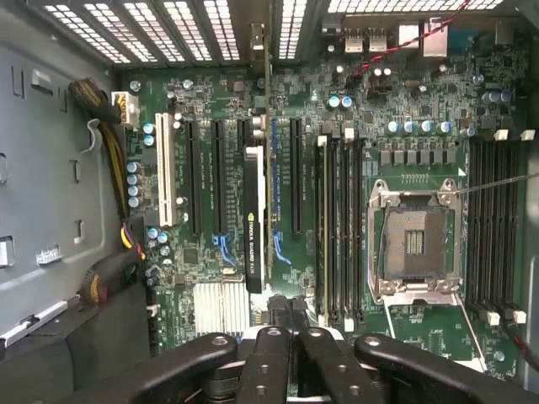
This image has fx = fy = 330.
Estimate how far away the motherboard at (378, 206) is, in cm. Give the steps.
Actual size ≈ 31.5 cm
Endpoints: (130, 203), (521, 208)
Apparent size = √((521 - 130)² + (208 - 203)²) = 391 px
Depth = focal length · actual size / apparent size = 330 · 31.5 / 391 = 26.6 cm
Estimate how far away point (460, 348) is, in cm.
27.6
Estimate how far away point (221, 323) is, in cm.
26.9
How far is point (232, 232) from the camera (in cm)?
26.8
